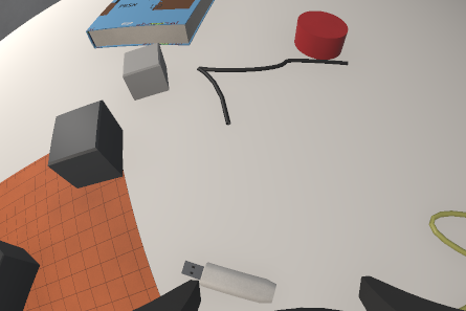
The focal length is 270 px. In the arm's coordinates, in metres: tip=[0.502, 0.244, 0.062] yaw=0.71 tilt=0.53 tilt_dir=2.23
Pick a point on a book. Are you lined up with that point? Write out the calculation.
Book: at (161, 5)
Where the gripper would land: (280, 291)
Gap right in the picture ≈ -0.113 m
Gap up in the picture ≈ 0.251 m
Picture right, in the arm's axes = (cos(yaw), sin(yaw)) = (cos(0.71), sin(0.71)) = (0.758, 0.652)
Picture up, in the arm's axes = (-sin(yaw), cos(yaw)) = (-0.652, 0.758)
Move = gap right × picture right + gap up × picture up = -0.113 × (0.758, 0.652) + 0.251 × (-0.652, 0.758) = (-0.249, 0.117) m
Goal = tip + move = (0.502, 0.244) + (-0.249, 0.117) = (0.253, 0.361) m
Length of the move = √((-0.249)² + 0.117²) = 0.275 m
Lined up (within 0.02 m)? 0.275 ≥ 0.02, so no
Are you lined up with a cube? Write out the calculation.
Cube: at (87, 146)
Where the gripper would land: (280, 291)
Gap right in the picture ≈ -0.115 m
Gap up in the picture ≈ 0.075 m
Picture right, in the arm's axes = (cos(yaw), sin(yaw)) = (cos(0.71), sin(0.71)) = (0.758, 0.652)
Picture up, in the arm's axes = (-sin(yaw), cos(yaw)) = (-0.652, 0.758)
Move = gap right × picture right + gap up × picture up = -0.115 × (0.758, 0.652) + 0.075 × (-0.652, 0.758) = (-0.136, -0.018) m
Goal = tip + move = (0.502, 0.244) + (-0.136, -0.018) = (0.366, 0.226) m
Length of the move = √((-0.136)² + (-0.018)²) = 0.137 m
Lined up (within 0.02 m)? 0.137 ≥ 0.02, so no
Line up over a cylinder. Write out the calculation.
Cylinder: at (320, 35)
Where the gripper would land: (280, 291)
Gap right in the picture ≈ 0.039 m
Gap up in the picture ≈ 0.194 m
Picture right, in the arm's axes = (cos(yaw), sin(yaw)) = (cos(0.71), sin(0.71)) = (0.758, 0.652)
Picture up, in the arm's axes = (-sin(yaw), cos(yaw)) = (-0.652, 0.758)
Move = gap right × picture right + gap up × picture up = 0.039 × (0.758, 0.652) + 0.194 × (-0.652, 0.758) = (-0.097, 0.172) m
Goal = tip + move = (0.502, 0.244) + (-0.097, 0.172) = (0.405, 0.416) m
Length of the move = √((-0.097)² + 0.172²) = 0.197 m
Lined up already (within 0.02 m)? 0.197 ≥ 0.02, so no
